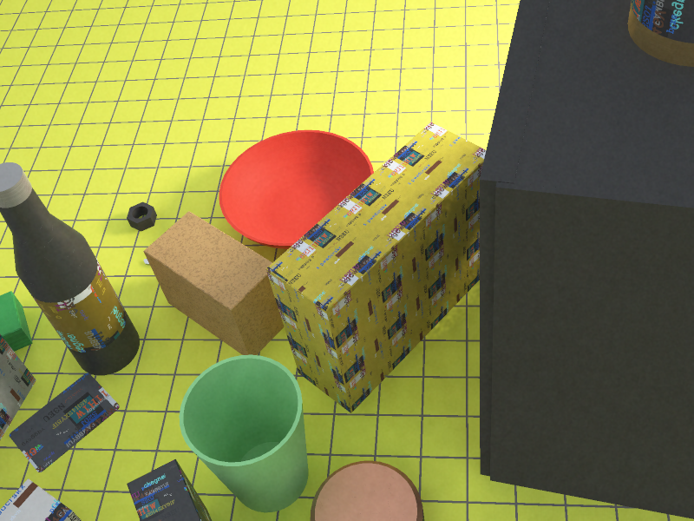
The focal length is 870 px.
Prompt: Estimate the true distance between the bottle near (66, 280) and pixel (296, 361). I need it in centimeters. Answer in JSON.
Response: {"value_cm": 20.3}

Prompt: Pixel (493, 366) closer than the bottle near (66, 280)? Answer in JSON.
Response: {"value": true}

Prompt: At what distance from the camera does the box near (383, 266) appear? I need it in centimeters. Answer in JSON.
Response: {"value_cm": 64.9}

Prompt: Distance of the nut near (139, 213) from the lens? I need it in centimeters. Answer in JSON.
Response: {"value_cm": 90.8}

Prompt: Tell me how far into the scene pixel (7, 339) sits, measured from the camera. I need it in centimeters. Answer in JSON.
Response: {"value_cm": 80.5}

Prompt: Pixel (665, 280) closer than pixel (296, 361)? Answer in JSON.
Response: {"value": true}

